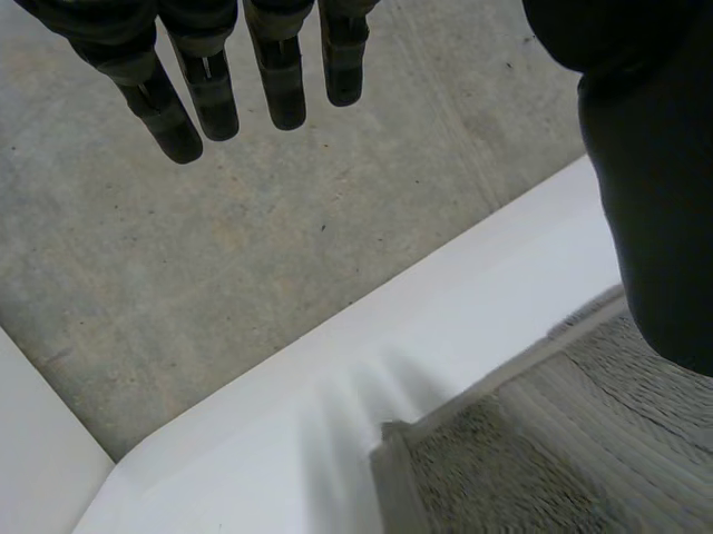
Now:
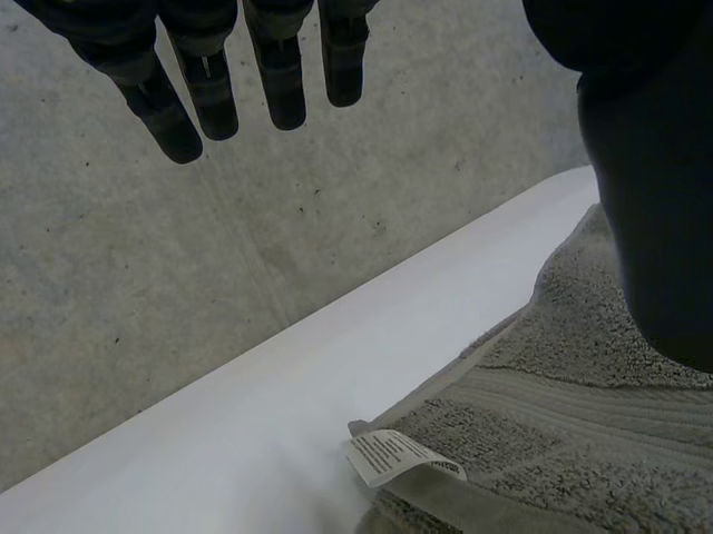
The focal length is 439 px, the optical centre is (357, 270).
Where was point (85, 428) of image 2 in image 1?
[302, 319]
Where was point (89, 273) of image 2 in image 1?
[291, 155]
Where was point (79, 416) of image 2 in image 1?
[296, 306]
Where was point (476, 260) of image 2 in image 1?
out of view
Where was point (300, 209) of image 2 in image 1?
[506, 65]
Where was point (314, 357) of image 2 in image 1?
[576, 219]
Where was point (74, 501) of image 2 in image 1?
[327, 375]
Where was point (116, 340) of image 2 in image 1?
[322, 228]
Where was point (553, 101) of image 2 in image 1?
out of view
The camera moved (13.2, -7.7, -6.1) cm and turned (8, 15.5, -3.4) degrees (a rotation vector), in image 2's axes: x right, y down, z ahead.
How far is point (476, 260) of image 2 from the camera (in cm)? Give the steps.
Same point in image 1: out of view, so can't triangulate
Depth by eye ≈ 57.0 cm
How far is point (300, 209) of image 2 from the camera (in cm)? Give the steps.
Same point in image 1: (506, 65)
Lens distortion: small
With the camera's turn undone = (506, 65) rotated by (-8, -15.5, 3.4) degrees = (387, 149)
Shift in x = 387 - 300 = 87 px
Pixels from centre = 387 - 357 = 30 px
Depth = (focal length · move right - pixels from centre · move ahead) / shift = (439 · 13.2 - 30 · (-6.1)) / 87 = (5794.8 - (-183)) / 87 = 5977.8 / 87 = 68.7 cm
